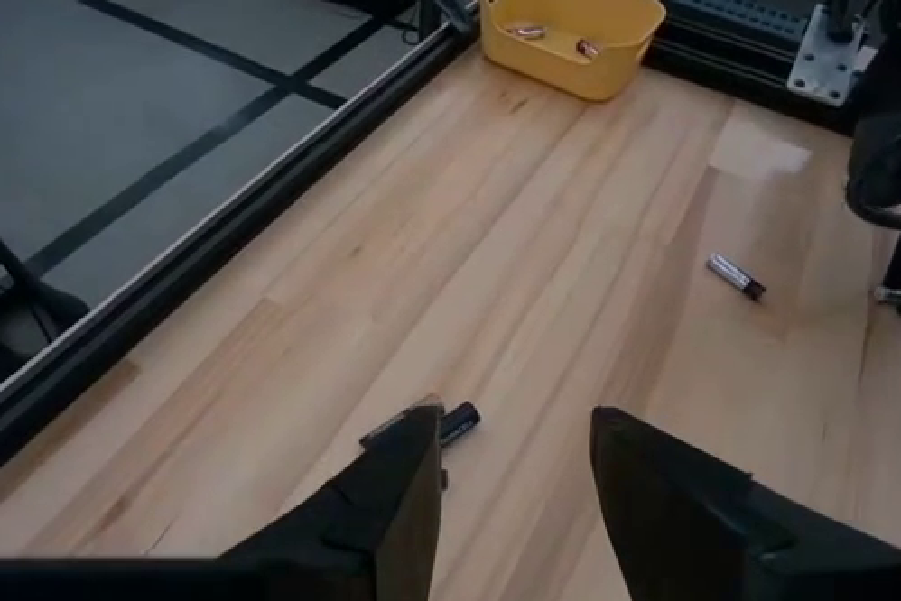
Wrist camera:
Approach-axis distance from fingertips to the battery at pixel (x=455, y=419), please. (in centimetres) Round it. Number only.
18
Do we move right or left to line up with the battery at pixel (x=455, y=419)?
left
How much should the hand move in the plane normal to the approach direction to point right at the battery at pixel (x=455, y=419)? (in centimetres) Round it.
1 to the left, then 10 down
